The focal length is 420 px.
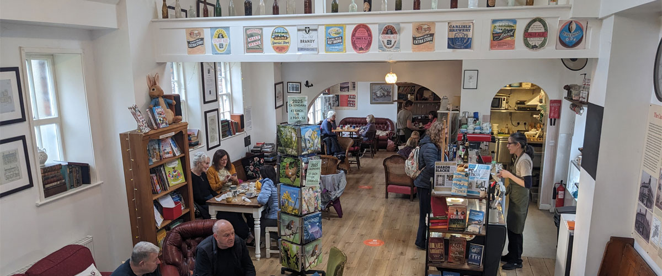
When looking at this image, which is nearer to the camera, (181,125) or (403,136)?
(181,125)

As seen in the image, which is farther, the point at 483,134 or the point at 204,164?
the point at 483,134

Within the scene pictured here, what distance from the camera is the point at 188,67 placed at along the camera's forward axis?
6617 millimetres

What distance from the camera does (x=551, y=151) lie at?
7.29m

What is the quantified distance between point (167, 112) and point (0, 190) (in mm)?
1718

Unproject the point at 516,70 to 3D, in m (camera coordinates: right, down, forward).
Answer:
(3.21, -1.16, 7.34)

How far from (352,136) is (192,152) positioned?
594cm

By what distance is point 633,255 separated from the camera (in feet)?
10.8

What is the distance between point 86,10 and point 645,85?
4.86m

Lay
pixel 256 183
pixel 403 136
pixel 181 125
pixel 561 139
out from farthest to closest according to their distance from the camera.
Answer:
pixel 403 136 > pixel 561 139 > pixel 256 183 > pixel 181 125

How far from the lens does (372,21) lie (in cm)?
415

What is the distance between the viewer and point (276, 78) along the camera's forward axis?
9.25m

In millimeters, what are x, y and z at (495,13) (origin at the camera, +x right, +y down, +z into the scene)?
(1498, -1131, 3857)

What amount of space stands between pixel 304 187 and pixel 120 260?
2.36 m

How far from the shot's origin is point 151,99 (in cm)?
480

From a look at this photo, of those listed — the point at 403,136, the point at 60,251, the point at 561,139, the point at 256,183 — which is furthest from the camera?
the point at 403,136

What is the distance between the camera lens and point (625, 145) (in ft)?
11.1

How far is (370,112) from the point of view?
14.6 m

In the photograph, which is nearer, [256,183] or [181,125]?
[181,125]

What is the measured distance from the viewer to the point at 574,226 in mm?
4418

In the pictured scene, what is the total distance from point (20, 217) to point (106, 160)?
3.55ft

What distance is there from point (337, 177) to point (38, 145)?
4.01 m

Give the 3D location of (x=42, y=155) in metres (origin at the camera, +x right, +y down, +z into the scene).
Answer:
(-2.84, 0.18, 4.16)
